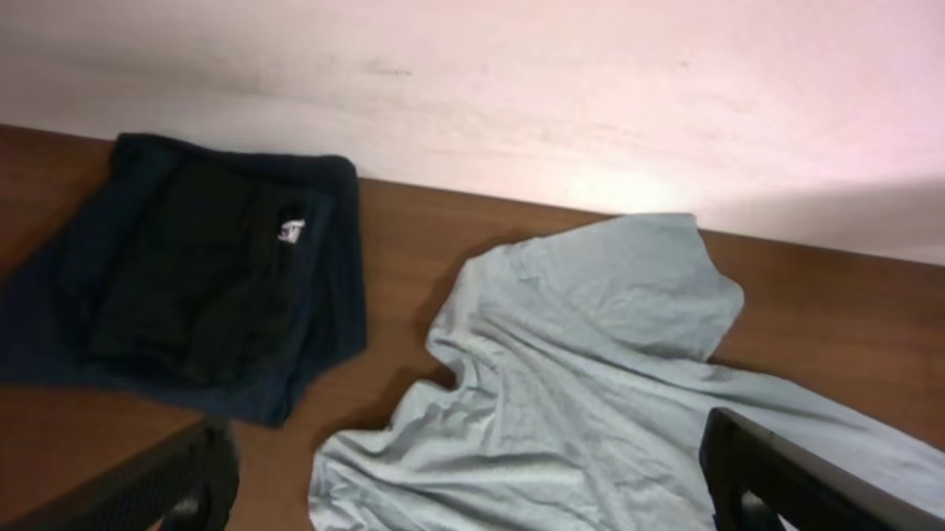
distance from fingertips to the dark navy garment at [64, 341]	445 mm
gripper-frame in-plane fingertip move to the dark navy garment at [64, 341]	335 mm to the left / 154 mm down
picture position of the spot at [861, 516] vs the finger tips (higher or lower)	lower
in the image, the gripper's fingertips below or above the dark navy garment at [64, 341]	below
